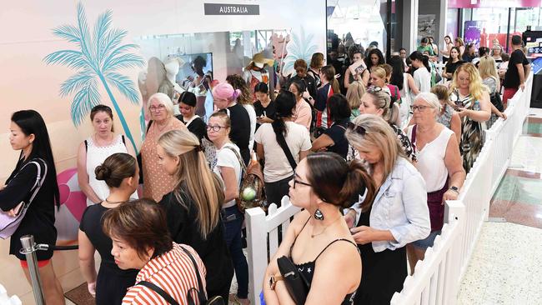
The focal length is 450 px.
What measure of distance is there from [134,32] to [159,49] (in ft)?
1.18

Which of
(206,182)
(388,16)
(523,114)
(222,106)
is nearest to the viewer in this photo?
(206,182)

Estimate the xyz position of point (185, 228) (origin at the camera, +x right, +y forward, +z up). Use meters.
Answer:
(-0.41, 2.14, -0.36)

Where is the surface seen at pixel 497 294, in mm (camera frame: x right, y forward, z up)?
(1626, 3246, -1021)

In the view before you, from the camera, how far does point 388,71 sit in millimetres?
5996

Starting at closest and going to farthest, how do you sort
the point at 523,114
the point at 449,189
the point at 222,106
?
1. the point at 449,189
2. the point at 222,106
3. the point at 523,114

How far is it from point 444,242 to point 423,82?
18.3 feet

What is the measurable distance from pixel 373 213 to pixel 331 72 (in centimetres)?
395

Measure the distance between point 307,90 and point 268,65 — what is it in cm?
68

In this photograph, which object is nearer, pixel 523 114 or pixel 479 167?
pixel 479 167

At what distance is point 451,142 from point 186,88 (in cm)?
306

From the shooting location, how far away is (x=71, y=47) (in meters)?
3.65

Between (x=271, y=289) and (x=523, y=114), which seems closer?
(x=271, y=289)

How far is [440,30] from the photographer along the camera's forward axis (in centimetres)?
1496

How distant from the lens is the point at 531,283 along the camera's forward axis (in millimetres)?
3357

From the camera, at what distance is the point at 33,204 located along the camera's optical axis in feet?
9.58

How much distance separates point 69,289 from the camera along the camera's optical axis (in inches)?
153

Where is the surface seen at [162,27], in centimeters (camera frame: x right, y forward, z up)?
(-108, 450, 125)

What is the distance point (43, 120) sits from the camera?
10.8 feet

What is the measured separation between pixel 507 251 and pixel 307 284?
9.81ft

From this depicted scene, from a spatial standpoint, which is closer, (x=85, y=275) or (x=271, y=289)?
(x=271, y=289)

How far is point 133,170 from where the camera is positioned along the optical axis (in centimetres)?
233

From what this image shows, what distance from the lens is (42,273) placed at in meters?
3.12
